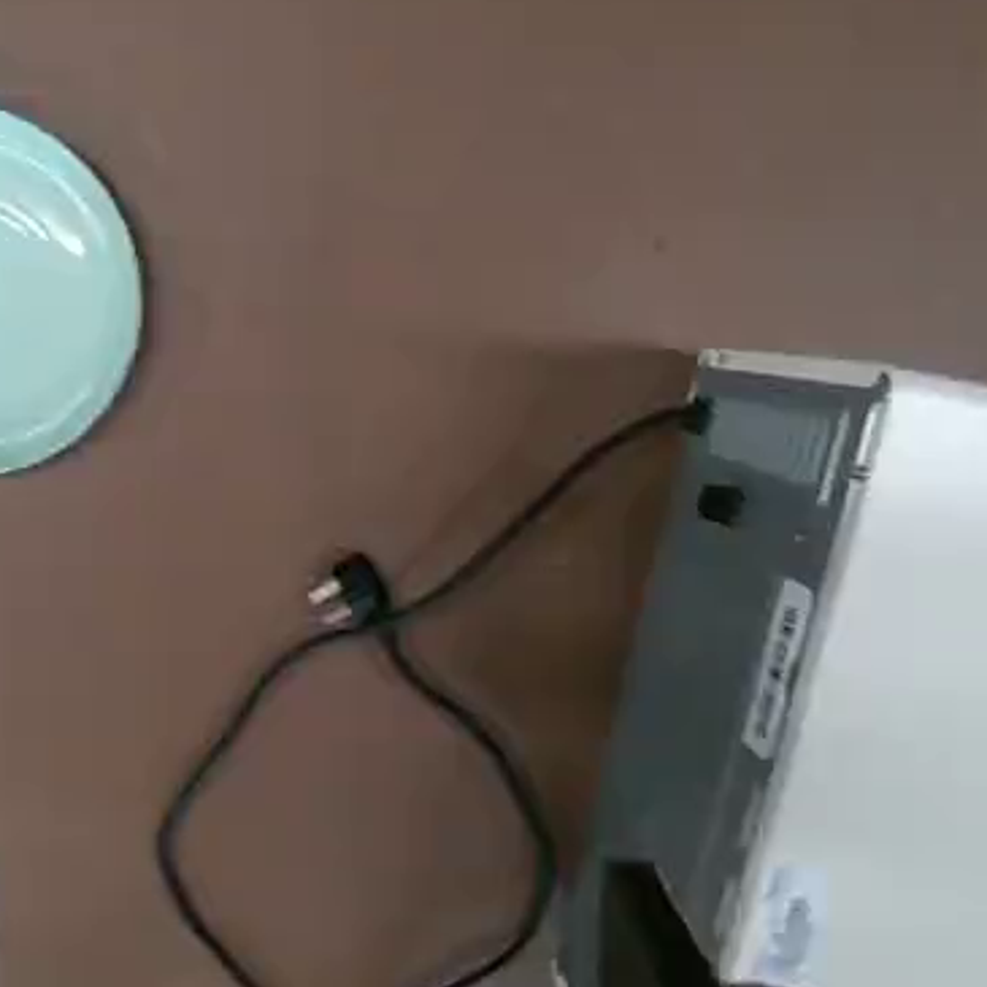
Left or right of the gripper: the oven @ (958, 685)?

right

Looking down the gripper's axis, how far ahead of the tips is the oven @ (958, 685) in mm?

235 mm

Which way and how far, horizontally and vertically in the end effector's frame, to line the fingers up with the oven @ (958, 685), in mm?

right by 229 mm and down by 34 mm

